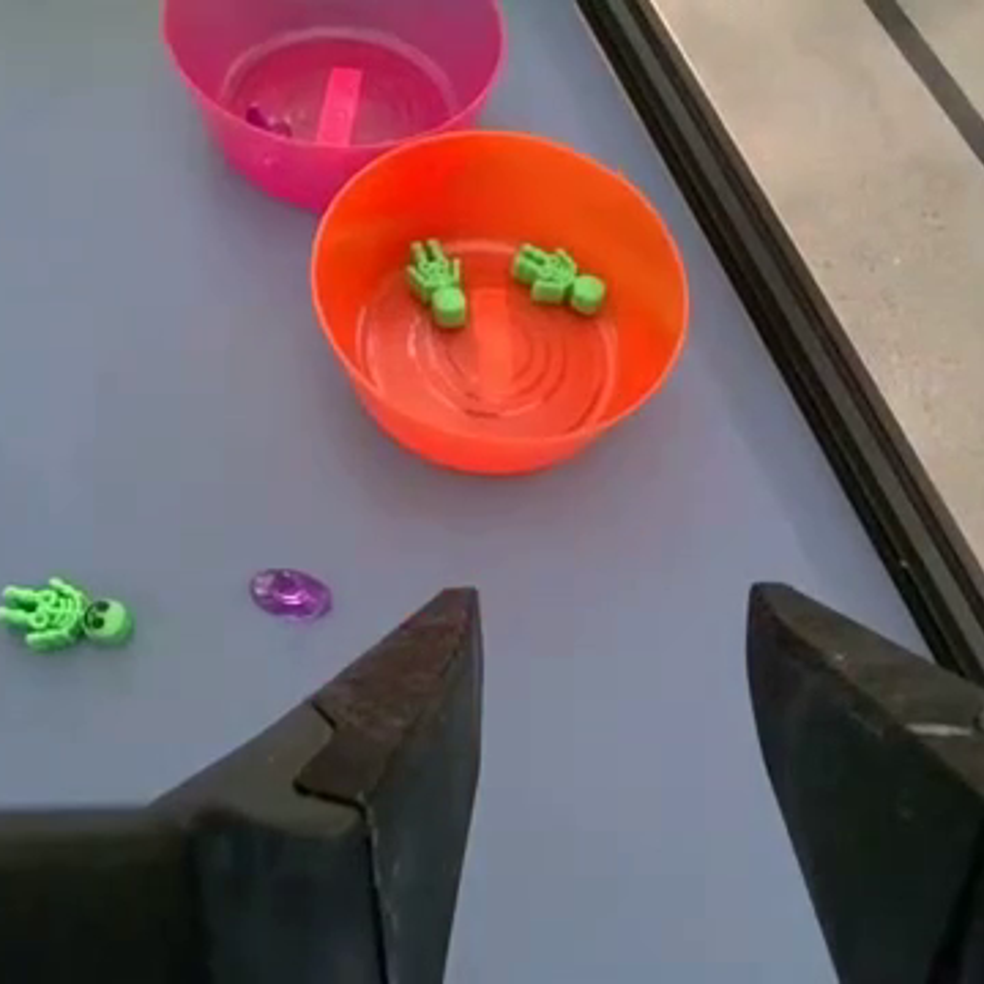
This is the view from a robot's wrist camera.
Give me the side offset to the pink bowl near x=326, y=80, measured from the fingertips. Answer in inches. A rough figure will do.
=> 4 left
Align with the orange bowl near x=496, y=392: left or right?
=> left
Give me the side offset to the small green skeleton near x=53, y=613, measured from the fingertips. Answer in inches. A rough figure will do.
=> 6 left
The orange bowl near x=496, y=392: how far in front of the fingers, along the direction the hand points in inches? A rough figure will do.
=> 8
What is the distance between the camera and the small green skeleton near x=53, y=613 in inches? A rough figure will do.
=> 10
Using the camera on the wrist, should the hand be nudged up or down to point right at the pink bowl near x=326, y=80?
=> up
I need to know whether the purple trinket near x=291, y=591 is less than 4.2 inches from the hand's fingertips. Answer yes or no.
=> No.
